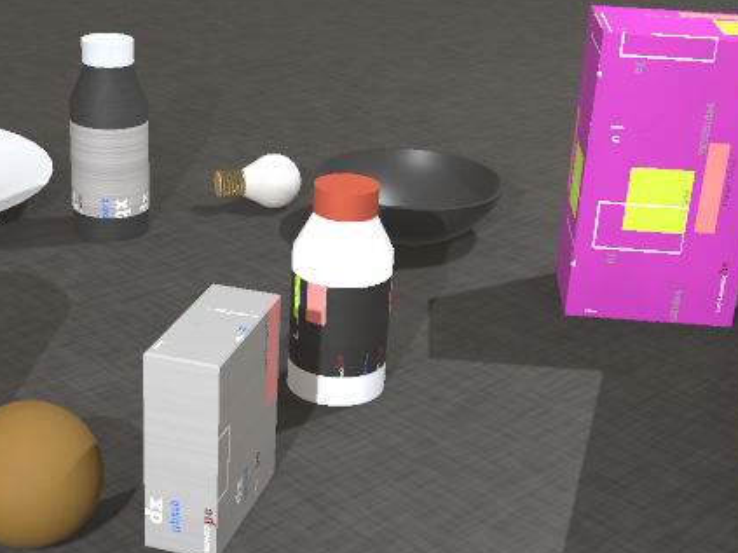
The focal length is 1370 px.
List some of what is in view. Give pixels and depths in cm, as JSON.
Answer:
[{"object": "bowl", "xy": [423, 189], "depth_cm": 90.2}, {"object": "box", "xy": [210, 419], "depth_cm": 49.9}, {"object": "bulb", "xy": [262, 182], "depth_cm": 87.0}]

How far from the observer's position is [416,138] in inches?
41.25

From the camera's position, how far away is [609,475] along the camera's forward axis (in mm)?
603

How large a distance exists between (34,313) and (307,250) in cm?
18.0

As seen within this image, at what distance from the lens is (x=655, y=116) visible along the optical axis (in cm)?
71.4

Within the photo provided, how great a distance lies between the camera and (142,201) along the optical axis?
32.40 inches

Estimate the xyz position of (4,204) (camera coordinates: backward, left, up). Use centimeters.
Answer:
(-81.3, 21.8, 4.3)

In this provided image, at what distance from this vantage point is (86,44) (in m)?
0.79

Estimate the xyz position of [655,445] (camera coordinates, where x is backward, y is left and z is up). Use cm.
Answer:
(-63.1, -13.1, -7.8)

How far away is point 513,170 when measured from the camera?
99.1 centimetres

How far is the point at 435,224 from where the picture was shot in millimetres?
810

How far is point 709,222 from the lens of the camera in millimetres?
735
